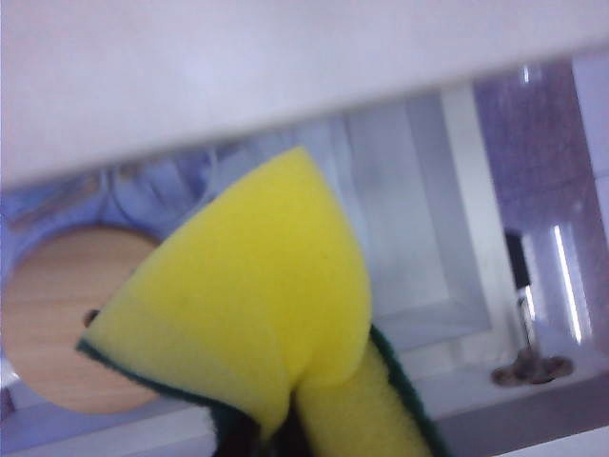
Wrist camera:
(1) Which one is farther, camera-wise: point 218,120 or point 9,347? Tell me briefly.
Solution: That would be point 9,347.
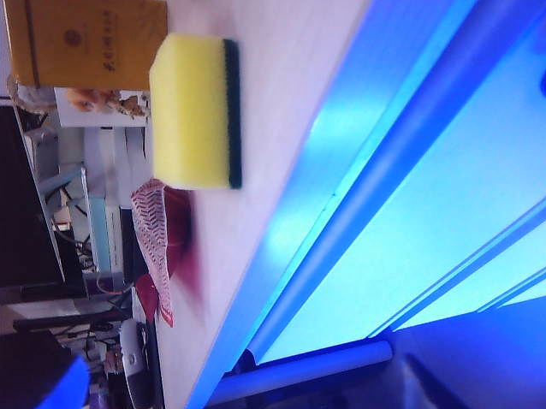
(2) Which one is farther, camera-wise: point 448,159 or point 180,237? Tell me briefly.
Solution: That would be point 180,237.
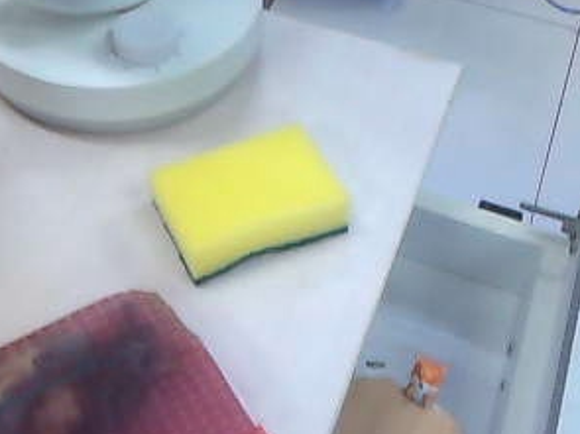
(3) Which one is farther, camera-wise: point 472,65 or point 272,321? Tell me briefly.
Solution: That would be point 472,65.
